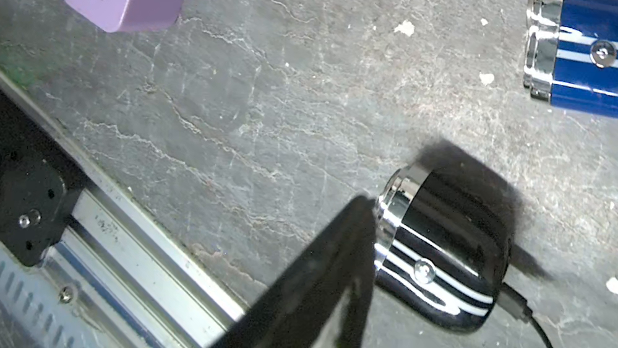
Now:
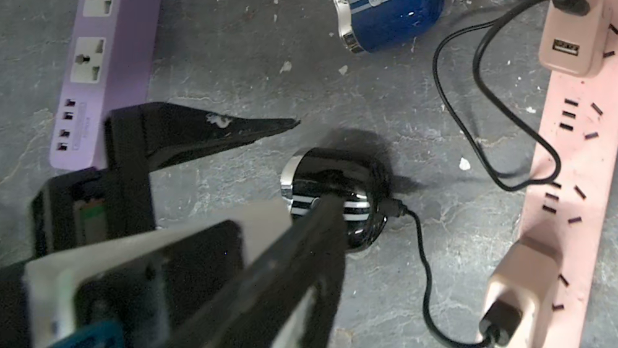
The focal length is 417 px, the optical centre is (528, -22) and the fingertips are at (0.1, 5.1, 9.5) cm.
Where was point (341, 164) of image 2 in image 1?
[467, 225]
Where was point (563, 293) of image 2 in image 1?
out of view
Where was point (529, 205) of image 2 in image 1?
out of view
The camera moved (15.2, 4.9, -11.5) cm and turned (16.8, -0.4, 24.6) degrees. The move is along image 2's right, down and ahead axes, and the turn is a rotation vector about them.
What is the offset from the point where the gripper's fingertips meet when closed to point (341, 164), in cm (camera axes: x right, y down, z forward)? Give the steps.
Match in image 1: (467, 225)
Lens distortion: small
Without the rotation = (467, 225) rotated by (-16.8, 0.4, -24.6) degrees = (623, 432)
Shift in x = 623 − 341 = 282 px
Pixels from centre = 623 − 528 = 95 px
Depth = (focal length × move right − pixels from centre × move ahead) ÷ shift = (417 × 15.2 − 95 × (-11.5)) ÷ 282 = (6338.4 − (-1092.5)) ÷ 282 = 7430.9 ÷ 282 = 26.4 cm
Right of the camera ≈ -11.8 cm
Down from the camera ≈ 11.0 cm
Offset = (right, down, depth) − fingertips = (-11.8, 11.0, 26.4) − (0.1, 5.1, 9.5) = (-11.9, 5.9, 16.9) cm
Would the fingertips close on that exact spot? no
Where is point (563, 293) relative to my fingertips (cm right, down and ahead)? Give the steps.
Match in image 1: out of view, so can't triangulate
Estimated depth ≈ 22.1 cm
Right of the camera ≈ 1.9 cm
Down from the camera ≈ 15.6 cm
Offset = (right, down, depth) − fingertips = (1.9, 15.6, 22.1) − (0.1, 5.1, 9.5) = (1.8, 10.5, 12.6) cm
Would the fingertips close on that exact spot? no
